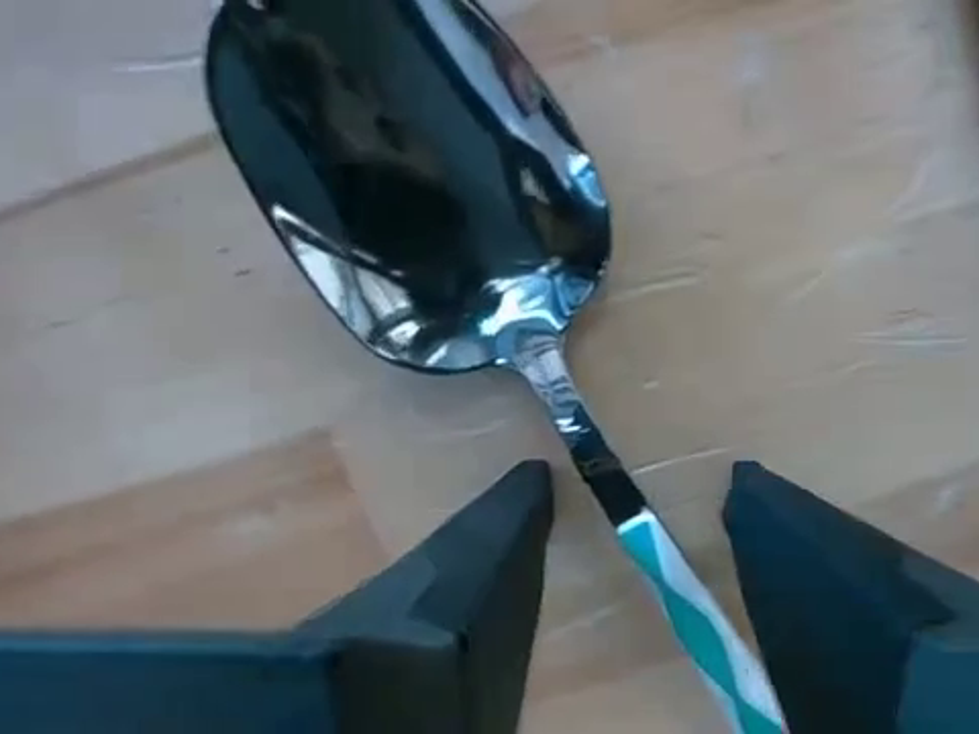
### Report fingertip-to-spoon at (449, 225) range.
The gap is 5.2 centimetres.

